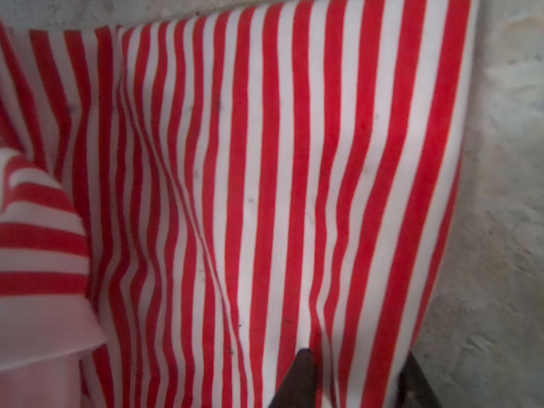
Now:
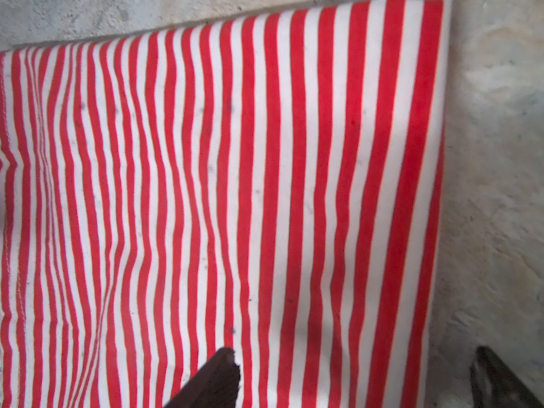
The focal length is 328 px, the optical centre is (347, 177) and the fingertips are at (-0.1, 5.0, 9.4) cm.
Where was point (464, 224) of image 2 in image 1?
[482, 239]
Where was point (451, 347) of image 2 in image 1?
[466, 374]
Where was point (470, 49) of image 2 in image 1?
[491, 42]
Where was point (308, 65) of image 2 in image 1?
[313, 62]
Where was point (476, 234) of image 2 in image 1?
[495, 250]
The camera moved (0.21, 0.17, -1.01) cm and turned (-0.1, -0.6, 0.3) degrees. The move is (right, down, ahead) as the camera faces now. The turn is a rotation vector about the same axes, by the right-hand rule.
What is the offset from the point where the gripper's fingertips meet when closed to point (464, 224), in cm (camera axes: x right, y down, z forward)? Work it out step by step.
Match in image 1: (482, 239)
Lens distortion: small
With the camera's turn undone = (482, 239) rotated by (0.1, 0.6, -0.3) degrees = (486, 238)
Shift in x = 486 - 464 = 22 px
Pixels from centre = 486 - 347 = 139 px
Depth = (focal length * move right - pixels from centre * move ahead) / shift = (328 * 0.21 - 139 * (-1.01)) / 22 = (68.88 - (-140.39)) / 22 = 209.27 / 22 = 9.5 cm
Right of the camera = (x - centre x) * depth / focal length = (464 - 347) * 9.5 / 328 = 3.4 cm
Down from the camera = (y - centre y) * depth / focal length = (224 - 177) * 9.5 / 328 = 1.4 cm
Offset = (right, down, depth) - fingertips = (3.4, 1.4, 9.5) - (-0.1, 5.0, 9.4) = (3.5, -3.6, 0.1) cm
Is that point where the fingertips would close? no
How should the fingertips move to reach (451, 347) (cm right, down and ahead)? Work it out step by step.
Match in image 1: (466, 374)
Lens distortion: small
With the camera's turn undone = (466, 374) rotated by (0.1, 0.6, -0.3) degrees = (471, 373)
Shift in y = 373 - 347 = 26 px
Pixels from centre = 373 - 177 = 196 px
Depth = (focal length * move down - pixels from centre * move ahead) / shift = (328 * 0.17 - 196 * (-1.01)) / 26 = (55.76 - (-197.96)) / 26 = 253.72 / 26 = 9.8 cm
Right of the camera ≈ 3.1 cm
Down from the camera ≈ 4.7 cm
Offset = (right, down, depth) - fingertips = (3.1, 4.7, 9.8) - (-0.1, 5.0, 9.4) = (3.2, -0.3, 0.4) cm
Is that point where the fingertips would close? maybe
